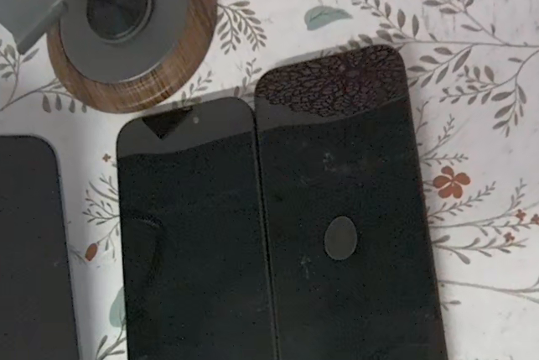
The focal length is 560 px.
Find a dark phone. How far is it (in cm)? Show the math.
Pixel: (339, 156)
Endpoints: (268, 239), (425, 220)
Size in the image = √((425 - 268)² + (239 - 220)²) = 158 px
True size ≈ 6.9 cm
Distance from the camera = focal length · true size / size in the image = 560 · 6.9 / 158 = 24.5 cm
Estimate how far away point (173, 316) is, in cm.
25.3
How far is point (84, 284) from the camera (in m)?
0.274
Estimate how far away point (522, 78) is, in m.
0.247
